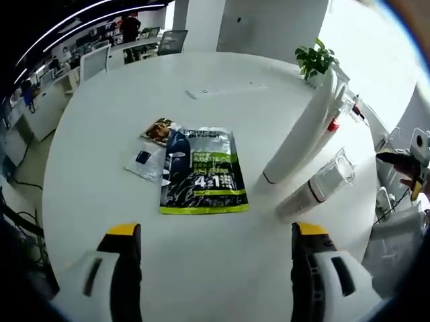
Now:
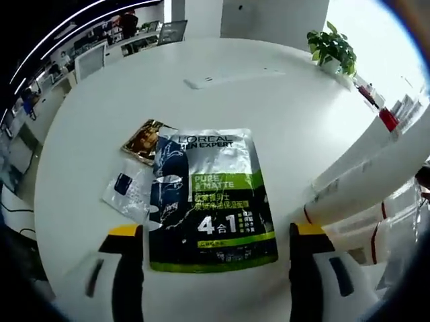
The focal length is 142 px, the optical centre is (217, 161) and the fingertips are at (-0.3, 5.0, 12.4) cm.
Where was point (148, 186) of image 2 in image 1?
[162, 158]
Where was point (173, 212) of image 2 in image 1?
[179, 174]
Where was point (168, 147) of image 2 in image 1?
[176, 136]
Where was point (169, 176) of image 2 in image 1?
[177, 153]
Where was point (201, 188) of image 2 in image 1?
[198, 159]
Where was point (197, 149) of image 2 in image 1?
[195, 138]
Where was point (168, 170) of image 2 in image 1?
[177, 149]
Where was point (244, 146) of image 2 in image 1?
[227, 138]
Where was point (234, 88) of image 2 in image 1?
[224, 99]
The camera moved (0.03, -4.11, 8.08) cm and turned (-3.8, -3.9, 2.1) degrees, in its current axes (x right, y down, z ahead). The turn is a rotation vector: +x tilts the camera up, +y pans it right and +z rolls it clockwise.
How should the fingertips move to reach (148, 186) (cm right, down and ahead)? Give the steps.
Match in image 1: (162, 158)
Lens distortion: too large to triangulate
Estimated depth ≈ 13.4 cm
Right of the camera ≈ -7.2 cm
Down from the camera ≈ 2.7 cm
Offset = (right, down, depth) - fingertips = (-7.2, 2.7, 13.4) - (-0.3, 5.0, 12.4) = (-6.9, -2.3, 1.0) cm
Between the fingers? no
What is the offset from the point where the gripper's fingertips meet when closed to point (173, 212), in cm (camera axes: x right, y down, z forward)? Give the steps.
Match in image 1: (179, 174)
Lens distortion: too large to triangulate
Estimated depth ≈ 12.1 cm
Right of the camera ≈ -4.1 cm
Down from the camera ≈ 4.7 cm
Offset = (right, down, depth) - fingertips = (-4.1, 4.7, 12.1) - (-0.3, 5.0, 12.4) = (-3.8, -0.3, -0.3) cm
Between the fingers? maybe
